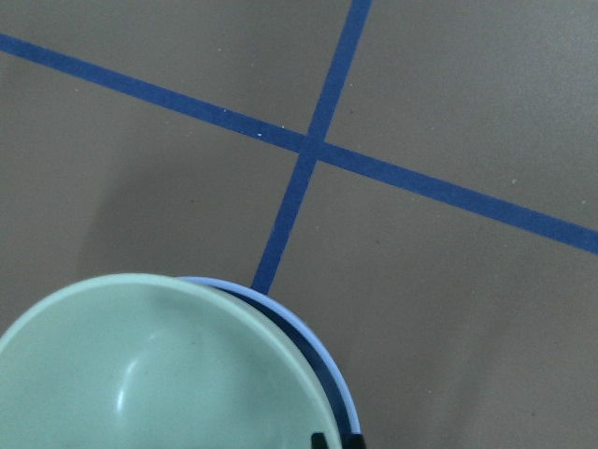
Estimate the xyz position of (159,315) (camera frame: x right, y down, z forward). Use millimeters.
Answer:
(-63, 41, 193)

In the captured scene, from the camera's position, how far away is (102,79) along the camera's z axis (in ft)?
0.802

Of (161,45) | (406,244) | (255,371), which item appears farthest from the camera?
(161,45)

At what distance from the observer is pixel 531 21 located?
20.9 centimetres

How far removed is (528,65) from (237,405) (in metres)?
0.212

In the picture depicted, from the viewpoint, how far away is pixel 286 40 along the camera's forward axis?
228 millimetres

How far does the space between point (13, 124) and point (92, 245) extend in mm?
88

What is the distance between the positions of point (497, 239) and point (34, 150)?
0.258 metres

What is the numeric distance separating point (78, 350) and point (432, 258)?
0.553ft

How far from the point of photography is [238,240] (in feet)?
0.748

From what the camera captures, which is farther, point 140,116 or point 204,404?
point 140,116

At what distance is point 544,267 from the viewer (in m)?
0.204

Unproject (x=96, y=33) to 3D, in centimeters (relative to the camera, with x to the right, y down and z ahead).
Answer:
(-11.6, -10.8, 24.6)

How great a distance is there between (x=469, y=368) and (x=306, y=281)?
0.089 meters

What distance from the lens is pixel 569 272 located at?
20.2cm

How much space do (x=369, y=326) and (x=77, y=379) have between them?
13.8 cm

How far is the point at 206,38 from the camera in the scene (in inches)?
9.25

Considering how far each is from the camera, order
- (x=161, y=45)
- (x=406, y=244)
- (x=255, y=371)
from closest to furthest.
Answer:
(x=255, y=371), (x=406, y=244), (x=161, y=45)

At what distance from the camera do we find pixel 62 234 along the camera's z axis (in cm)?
24.5

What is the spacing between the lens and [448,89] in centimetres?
21.4

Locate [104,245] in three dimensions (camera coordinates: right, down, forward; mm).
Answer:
(-109, 13, 241)

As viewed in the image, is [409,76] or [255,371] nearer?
[255,371]
